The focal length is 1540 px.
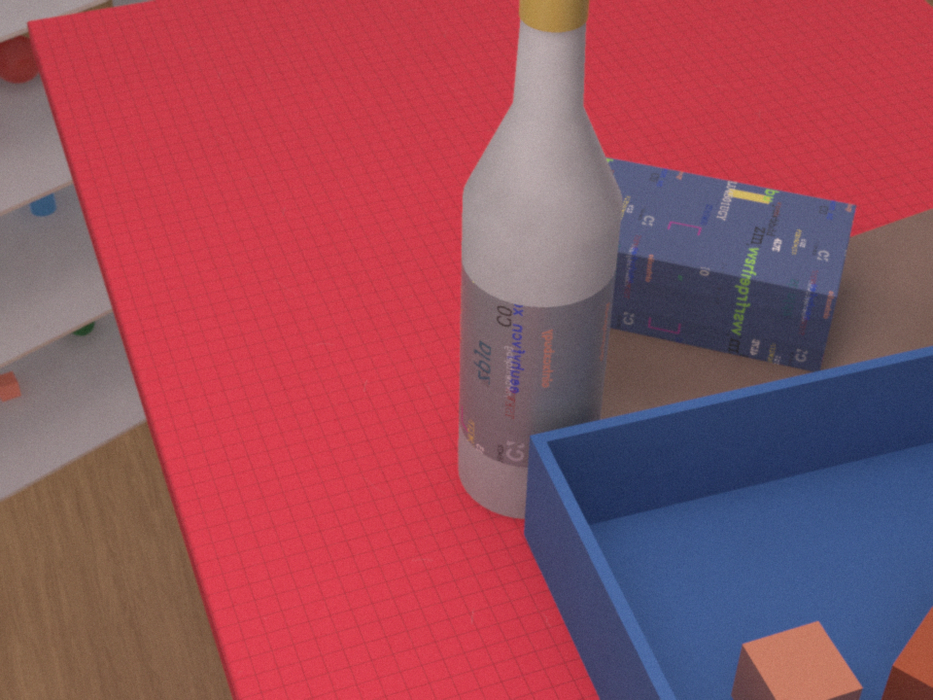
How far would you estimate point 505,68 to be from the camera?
1.167 metres

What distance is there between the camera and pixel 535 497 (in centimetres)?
78.2

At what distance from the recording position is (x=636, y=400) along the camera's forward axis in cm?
89.8

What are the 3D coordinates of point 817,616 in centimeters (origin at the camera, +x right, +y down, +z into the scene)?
(17.8, 13.5, 77.9)

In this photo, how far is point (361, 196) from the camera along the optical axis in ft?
3.425

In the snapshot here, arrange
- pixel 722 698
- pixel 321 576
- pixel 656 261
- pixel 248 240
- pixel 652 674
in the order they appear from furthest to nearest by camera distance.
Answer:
1. pixel 248 240
2. pixel 656 261
3. pixel 321 576
4. pixel 722 698
5. pixel 652 674

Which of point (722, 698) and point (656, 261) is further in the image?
point (656, 261)

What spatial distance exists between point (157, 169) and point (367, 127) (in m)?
0.152

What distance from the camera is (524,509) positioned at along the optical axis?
2.702ft

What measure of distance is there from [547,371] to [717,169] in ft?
1.219

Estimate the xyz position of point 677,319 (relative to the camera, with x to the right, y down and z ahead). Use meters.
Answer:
(0.127, -0.018, 0.923)

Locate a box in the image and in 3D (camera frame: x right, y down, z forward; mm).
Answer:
(728, 264), at (152, -49, 895)

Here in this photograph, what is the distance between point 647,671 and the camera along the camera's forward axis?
0.665 meters

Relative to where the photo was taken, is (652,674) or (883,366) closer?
(652,674)

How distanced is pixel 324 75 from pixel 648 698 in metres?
0.632

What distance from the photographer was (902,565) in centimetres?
80.5

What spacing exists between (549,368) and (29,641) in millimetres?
1236

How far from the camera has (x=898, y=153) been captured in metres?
1.092
